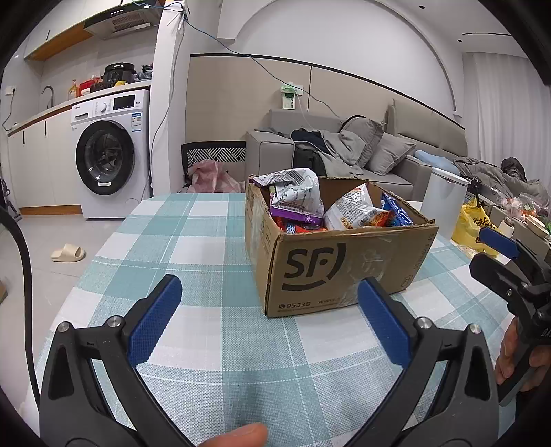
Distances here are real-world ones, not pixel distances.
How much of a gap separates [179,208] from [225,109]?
1719 millimetres

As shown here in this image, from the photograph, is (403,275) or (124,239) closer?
(403,275)

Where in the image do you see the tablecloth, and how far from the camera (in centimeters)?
(207, 241), 39.0 centimeters

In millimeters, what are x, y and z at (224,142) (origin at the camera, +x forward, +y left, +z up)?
(1998, 459, 734)

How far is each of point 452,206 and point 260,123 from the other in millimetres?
1857

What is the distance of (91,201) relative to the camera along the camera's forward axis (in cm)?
131.9

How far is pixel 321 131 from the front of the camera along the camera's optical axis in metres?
1.83

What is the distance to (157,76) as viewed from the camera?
3.654ft

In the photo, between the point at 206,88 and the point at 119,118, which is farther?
the point at 206,88

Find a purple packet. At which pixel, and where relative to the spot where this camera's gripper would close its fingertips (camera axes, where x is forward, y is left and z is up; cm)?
[296,215], offset (11.6, -3.1, 3.5)

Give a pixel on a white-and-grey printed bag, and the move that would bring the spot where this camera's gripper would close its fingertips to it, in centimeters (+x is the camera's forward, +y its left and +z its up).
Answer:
(296,193), offset (11.4, -3.1, 6.1)

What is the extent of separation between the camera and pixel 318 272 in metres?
0.21

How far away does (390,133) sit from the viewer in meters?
2.04

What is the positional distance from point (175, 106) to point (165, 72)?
0.34 meters

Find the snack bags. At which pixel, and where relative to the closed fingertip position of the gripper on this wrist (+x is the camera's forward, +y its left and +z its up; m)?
[356,211], offset (0.105, -0.103, 0.039)

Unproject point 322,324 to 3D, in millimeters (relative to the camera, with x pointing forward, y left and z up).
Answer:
(236, -66, -137)

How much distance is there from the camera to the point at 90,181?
1162 millimetres

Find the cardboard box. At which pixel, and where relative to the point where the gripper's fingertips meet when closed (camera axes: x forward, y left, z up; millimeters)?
(344,261), offset (83, -80, -15)

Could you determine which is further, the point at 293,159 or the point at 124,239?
the point at 293,159

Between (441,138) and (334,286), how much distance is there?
3.35 m

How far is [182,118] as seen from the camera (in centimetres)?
170.2

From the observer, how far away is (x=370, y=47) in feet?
5.71
